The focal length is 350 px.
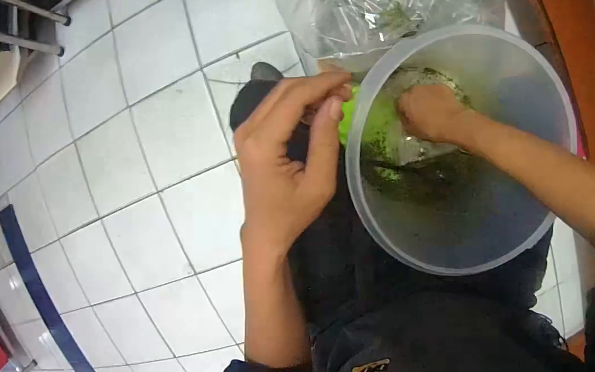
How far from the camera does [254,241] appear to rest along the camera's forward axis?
0.908 ft

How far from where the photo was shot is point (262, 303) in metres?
0.308

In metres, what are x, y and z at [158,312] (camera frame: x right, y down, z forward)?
(-0.532, 0.467, 1.152)

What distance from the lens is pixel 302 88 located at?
0.715 ft

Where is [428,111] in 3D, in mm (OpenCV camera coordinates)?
(162, -92, 401)

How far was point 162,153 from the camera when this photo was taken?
1.045 metres

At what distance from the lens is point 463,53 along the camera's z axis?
18.95 inches

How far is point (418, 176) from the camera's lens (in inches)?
20.63

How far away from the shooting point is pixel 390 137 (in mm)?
526

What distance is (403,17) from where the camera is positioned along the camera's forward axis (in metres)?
0.411

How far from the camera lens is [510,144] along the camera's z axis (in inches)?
12.56
